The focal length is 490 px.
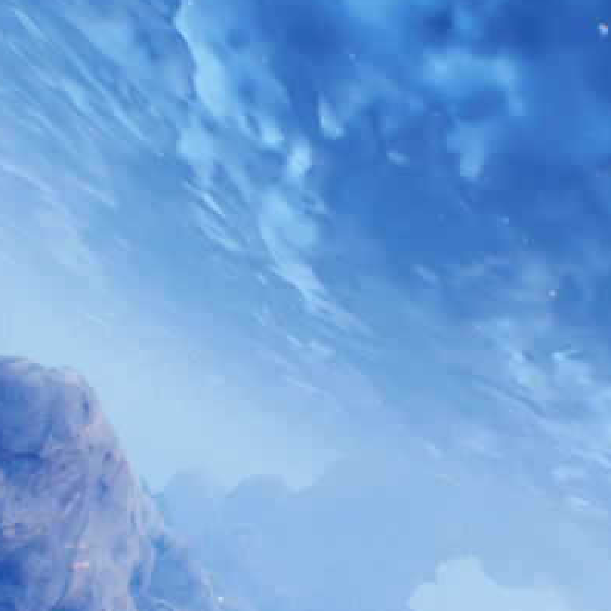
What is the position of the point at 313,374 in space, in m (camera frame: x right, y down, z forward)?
(0.51, 3.65, 25.26)

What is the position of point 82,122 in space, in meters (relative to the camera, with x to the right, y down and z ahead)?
(-6.98, -5.67, 16.76)

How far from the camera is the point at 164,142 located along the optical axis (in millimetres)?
15254

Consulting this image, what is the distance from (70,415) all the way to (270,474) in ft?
75.7

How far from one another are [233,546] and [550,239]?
66.3ft

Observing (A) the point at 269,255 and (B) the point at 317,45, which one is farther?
(A) the point at 269,255

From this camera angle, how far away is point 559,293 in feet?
38.0

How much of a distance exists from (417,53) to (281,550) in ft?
89.8

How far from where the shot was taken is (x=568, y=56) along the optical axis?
25.0 ft

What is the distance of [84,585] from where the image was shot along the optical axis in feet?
29.4

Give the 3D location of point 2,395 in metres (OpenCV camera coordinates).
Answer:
(-4.84, 1.50, 8.16)

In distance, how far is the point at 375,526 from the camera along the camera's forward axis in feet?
93.4

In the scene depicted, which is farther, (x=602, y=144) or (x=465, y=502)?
(x=465, y=502)

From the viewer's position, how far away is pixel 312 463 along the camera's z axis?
46818 millimetres

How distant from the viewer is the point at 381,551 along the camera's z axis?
2776 cm

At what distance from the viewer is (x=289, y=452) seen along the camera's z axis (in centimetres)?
4817

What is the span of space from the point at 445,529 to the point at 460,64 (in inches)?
1022

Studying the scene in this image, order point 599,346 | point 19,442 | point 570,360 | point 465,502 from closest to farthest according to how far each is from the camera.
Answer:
point 19,442 < point 599,346 < point 570,360 < point 465,502

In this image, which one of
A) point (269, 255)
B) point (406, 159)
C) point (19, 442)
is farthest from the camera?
point (269, 255)

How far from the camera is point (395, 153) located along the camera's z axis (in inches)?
430

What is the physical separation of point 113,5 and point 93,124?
525 cm

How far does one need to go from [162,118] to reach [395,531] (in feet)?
82.4

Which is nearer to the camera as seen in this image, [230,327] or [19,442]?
[19,442]
